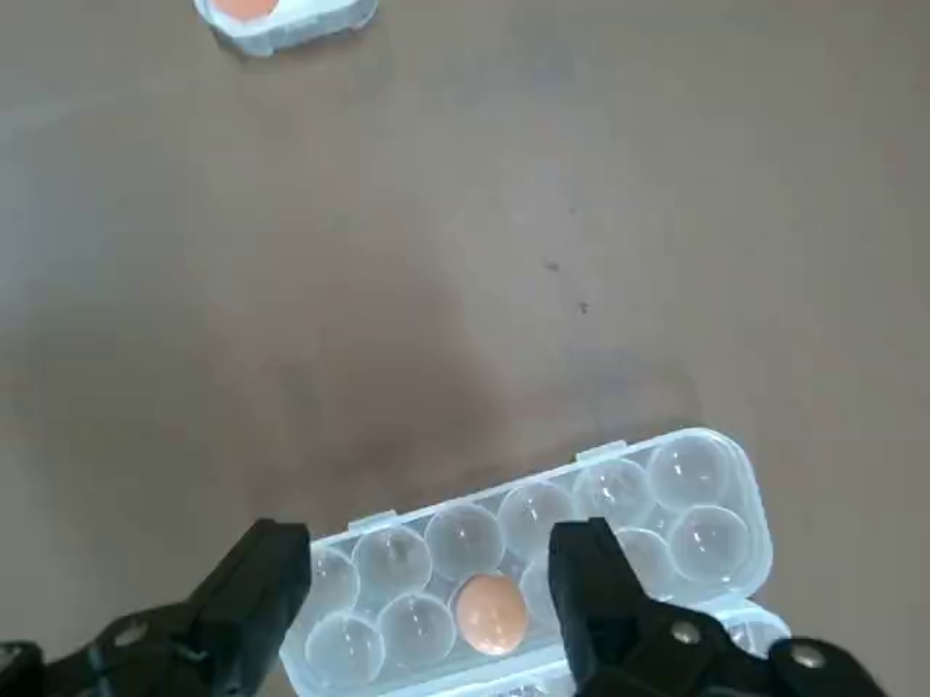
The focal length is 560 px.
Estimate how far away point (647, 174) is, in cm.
35.0
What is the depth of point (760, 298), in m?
0.356
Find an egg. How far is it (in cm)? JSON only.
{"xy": [491, 617], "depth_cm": 33.0}
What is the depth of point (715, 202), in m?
0.351
